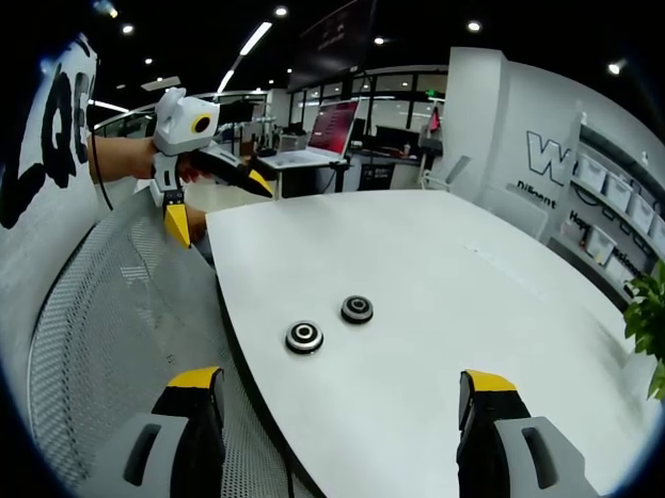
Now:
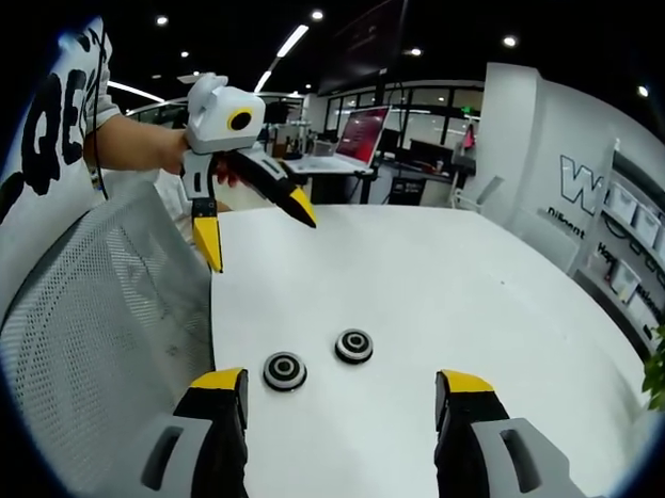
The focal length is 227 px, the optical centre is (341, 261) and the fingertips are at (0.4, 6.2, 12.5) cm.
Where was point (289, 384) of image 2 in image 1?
[310, 346]
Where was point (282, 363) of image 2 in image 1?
[302, 329]
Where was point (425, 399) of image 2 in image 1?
[428, 359]
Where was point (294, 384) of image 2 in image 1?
[314, 346]
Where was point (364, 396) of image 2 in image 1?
[373, 349]
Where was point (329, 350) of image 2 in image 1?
[336, 315]
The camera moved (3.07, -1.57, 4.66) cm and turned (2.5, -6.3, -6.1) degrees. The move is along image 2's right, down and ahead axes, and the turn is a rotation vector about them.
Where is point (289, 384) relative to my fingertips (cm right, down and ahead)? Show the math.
Match in image 1: (310, 346)
Lens distortion: too large to triangulate
Estimated depth ≈ 18.8 cm
Right of the camera ≈ -4.9 cm
Down from the camera ≈ 11.7 cm
From the fingertips = (right, down, depth) − fingertips = (-4.9, 11.7, 18.8) − (0.4, 6.2, 12.5) = (-5.3, 5.5, 6.3) cm
Between the fingers? no
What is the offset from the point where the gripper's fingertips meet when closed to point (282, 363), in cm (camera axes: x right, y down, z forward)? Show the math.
Match in image 1: (302, 329)
Lens distortion: too large to triangulate
Estimated depth ≈ 20.6 cm
Right of the camera ≈ -5.9 cm
Down from the camera ≈ 10.2 cm
From the fingertips = (right, down, depth) − fingertips = (-5.9, 10.2, 20.6) − (0.4, 6.2, 12.5) = (-6.3, 4.0, 8.1) cm
Between the fingers? no
